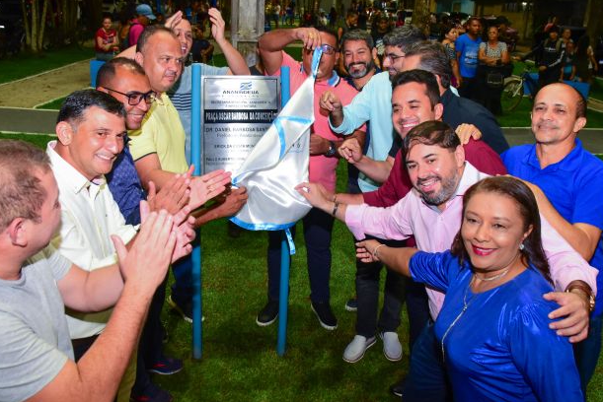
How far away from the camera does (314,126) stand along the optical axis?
4.63 meters

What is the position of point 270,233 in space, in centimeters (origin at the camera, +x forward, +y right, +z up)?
(455, -25, -26)

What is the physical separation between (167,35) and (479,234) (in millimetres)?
2702

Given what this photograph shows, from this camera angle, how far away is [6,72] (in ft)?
55.1

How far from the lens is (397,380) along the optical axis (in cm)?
425

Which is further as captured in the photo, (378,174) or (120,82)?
(378,174)

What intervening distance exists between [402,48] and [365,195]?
1.31 meters

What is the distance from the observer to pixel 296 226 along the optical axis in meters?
6.98

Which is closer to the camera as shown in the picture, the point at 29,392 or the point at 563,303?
the point at 29,392

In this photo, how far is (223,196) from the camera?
377cm

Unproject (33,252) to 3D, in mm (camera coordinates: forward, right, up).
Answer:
(1956, -951, -183)

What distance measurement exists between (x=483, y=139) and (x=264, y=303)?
106 inches

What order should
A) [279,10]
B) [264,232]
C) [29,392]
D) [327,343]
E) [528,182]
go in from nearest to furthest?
[29,392]
[528,182]
[327,343]
[264,232]
[279,10]

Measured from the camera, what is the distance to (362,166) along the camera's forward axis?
13.3 ft

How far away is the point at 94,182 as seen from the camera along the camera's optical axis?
112 inches

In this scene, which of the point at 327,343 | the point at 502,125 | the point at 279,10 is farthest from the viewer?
the point at 279,10

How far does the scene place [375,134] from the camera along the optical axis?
4.37 meters

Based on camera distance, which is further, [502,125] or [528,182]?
[502,125]

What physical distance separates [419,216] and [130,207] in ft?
5.78

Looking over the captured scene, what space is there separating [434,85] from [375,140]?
110 centimetres

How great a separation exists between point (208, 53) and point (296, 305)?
12.7 m

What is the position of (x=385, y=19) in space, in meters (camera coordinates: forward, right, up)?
(19.06, 2.98, 6.47)

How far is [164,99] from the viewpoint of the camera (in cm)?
391
